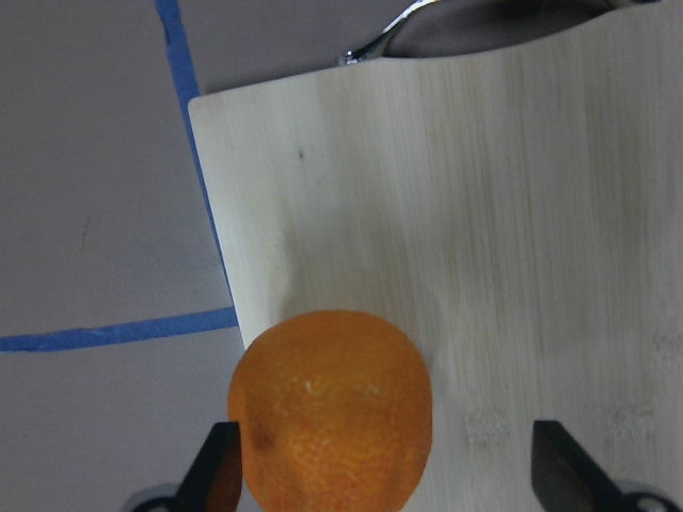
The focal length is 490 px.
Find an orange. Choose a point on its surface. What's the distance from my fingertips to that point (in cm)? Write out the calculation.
Where the fingertips would meet: at (382, 435), depth ≈ 16.0 cm
Orange: at (331, 395), depth ≈ 15.1 cm
Forward = object depth − fingertip depth = 15.1 − 16.0 = -0.9 cm
Right of the fingertips ≈ -1.6 cm
Down from the fingertips ≈ -1.5 cm
Straight-line distance = √(forward² + right² + down²) = √((-0.9)² + (-1.6)² + (-1.5)²) = 2.4 cm
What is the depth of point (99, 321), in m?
0.25
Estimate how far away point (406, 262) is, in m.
0.20
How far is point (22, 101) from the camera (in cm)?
22.4
